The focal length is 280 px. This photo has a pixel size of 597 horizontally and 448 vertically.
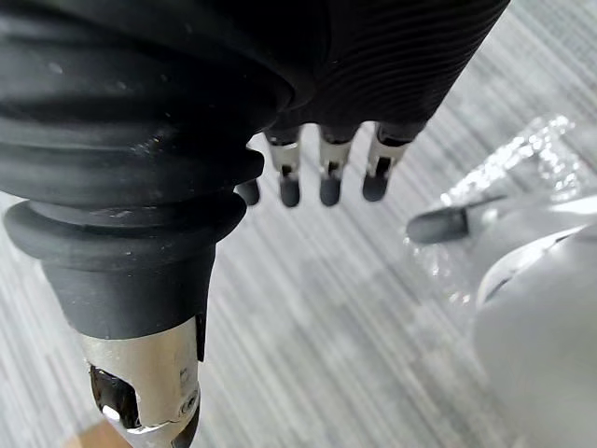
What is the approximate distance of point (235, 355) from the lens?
2.456ft

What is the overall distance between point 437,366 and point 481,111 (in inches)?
19.65

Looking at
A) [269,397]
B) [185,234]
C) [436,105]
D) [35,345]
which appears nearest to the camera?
[185,234]

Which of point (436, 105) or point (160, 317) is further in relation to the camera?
point (436, 105)

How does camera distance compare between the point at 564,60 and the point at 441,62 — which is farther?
the point at 564,60

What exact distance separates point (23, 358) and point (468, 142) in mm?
1844

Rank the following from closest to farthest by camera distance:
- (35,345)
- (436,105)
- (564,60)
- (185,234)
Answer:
(185,234), (436,105), (564,60), (35,345)

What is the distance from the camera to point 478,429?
21.41 inches

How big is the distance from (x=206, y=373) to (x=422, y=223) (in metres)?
0.69

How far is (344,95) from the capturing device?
0.09 metres

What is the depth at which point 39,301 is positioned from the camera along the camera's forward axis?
1130 mm

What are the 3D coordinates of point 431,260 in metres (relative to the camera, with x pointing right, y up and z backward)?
(0.263, -0.048, -0.547)

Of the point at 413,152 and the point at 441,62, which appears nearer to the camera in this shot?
the point at 441,62

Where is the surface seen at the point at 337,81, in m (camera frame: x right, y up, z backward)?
(0.012, 0.045, -0.082)

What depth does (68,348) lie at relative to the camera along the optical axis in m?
1.07

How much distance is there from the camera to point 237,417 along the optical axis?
771mm

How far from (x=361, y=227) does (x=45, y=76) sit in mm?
581

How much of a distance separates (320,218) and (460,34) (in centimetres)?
55.6

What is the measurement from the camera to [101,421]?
81.1cm

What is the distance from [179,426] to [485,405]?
0.66 meters

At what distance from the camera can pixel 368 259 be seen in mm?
591

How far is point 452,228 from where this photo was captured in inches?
21.59

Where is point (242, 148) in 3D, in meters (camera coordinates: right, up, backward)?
(-0.012, 0.019, -0.062)
